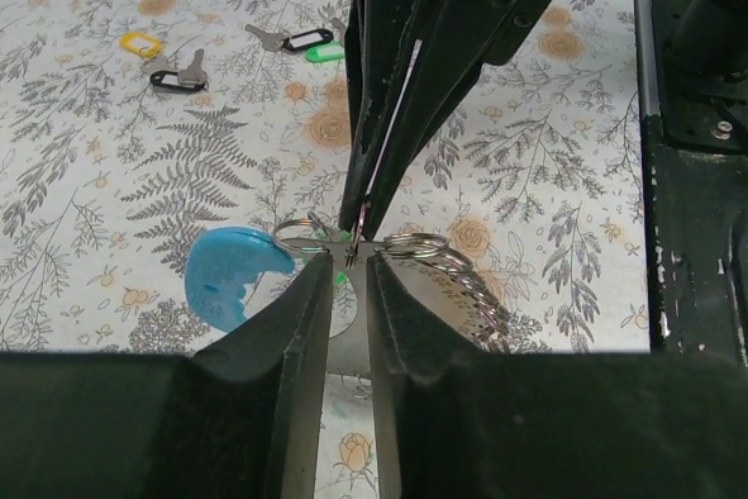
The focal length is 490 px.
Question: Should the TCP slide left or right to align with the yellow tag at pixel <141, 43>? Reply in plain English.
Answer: Going by the photo, left.

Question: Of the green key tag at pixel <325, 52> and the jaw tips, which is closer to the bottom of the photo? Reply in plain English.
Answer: The jaw tips are closer to the bottom edge than the green key tag at pixel <325, 52>.

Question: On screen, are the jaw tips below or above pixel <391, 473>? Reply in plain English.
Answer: In the photo, the jaw tips are above pixel <391, 473>.

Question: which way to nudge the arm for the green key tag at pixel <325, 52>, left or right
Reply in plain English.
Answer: Hmm, left.

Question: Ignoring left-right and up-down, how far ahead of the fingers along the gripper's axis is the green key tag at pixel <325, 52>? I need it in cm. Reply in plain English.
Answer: Roughly 30.8cm ahead of the tips.

